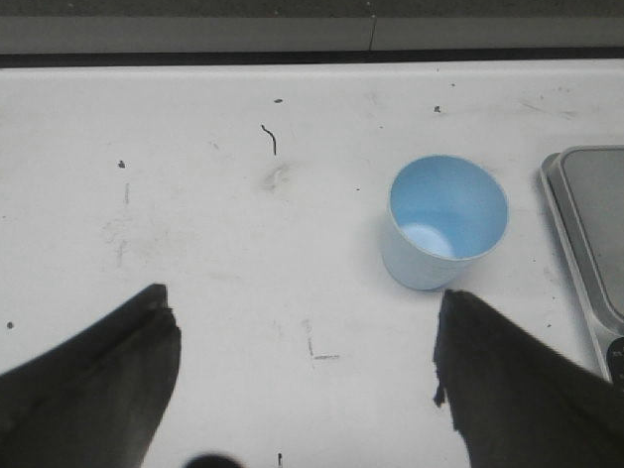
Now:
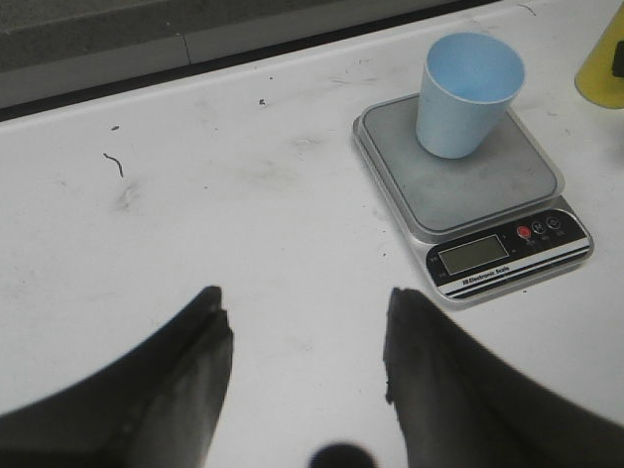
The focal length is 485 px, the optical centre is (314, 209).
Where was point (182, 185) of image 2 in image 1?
[334, 180]
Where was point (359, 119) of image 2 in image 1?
[555, 157]
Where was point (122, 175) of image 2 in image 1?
[275, 153]
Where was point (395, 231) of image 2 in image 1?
[567, 301]
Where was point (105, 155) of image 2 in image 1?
[263, 127]
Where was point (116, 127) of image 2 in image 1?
[279, 100]
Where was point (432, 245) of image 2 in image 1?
[618, 335]
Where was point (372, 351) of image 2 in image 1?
hidden
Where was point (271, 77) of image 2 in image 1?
[453, 84]
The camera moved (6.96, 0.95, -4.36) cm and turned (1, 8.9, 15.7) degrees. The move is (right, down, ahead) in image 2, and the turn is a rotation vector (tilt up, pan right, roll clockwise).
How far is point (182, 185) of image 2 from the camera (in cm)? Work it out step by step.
Match in image 1: (334, 180)
Lens distortion: small
Without the rotation = (334, 180) rotated by (-1, -8.9, -15.7) degrees = (252, 194)
Parallax in x = 252 − 182 = 70 px
Pixels from centre = 252 − 314 = -62 px
Depth = (focal length × move right − pixels from centre × move ahead) / parallax = (485 × 6.96 − (-62) × (-4.36)) / 70 = (3375.6 − 270.32) / 70 = 3105.28 / 70 = 44.4 cm
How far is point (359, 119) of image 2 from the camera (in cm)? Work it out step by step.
Match in image 1: (555, 157)
Lens distortion: small
Without the rotation = (555, 157) rotated by (-1, -8.9, -15.7) degrees = (447, 119)
Parallax in x = 447 − 359 = 88 px
Pixels from centre = 447 − 314 = 133 px
Depth = (focal length × move right − pixels from centre × move ahead) / parallax = (485 × 6.96 − 133 × (-4.36)) / 88 = (3375.6 − (-579.88)) / 88 = 3955.48 / 88 = 44.9 cm
